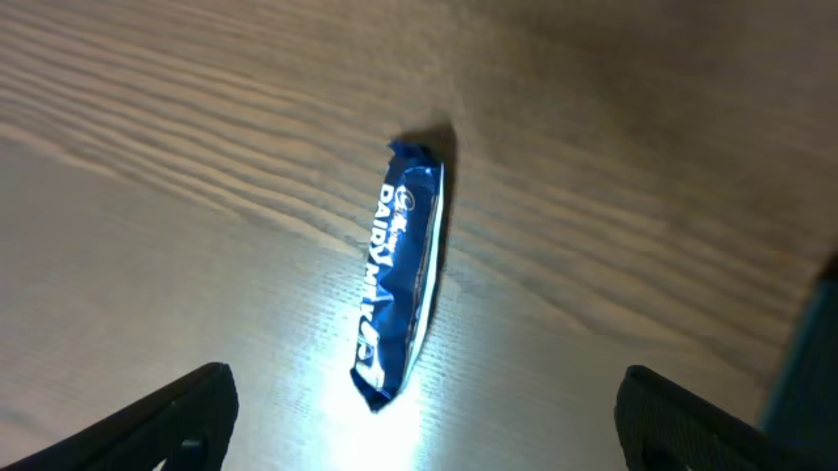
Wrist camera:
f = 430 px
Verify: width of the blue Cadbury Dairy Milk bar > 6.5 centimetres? Nope.
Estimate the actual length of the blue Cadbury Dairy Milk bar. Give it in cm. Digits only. 14.2
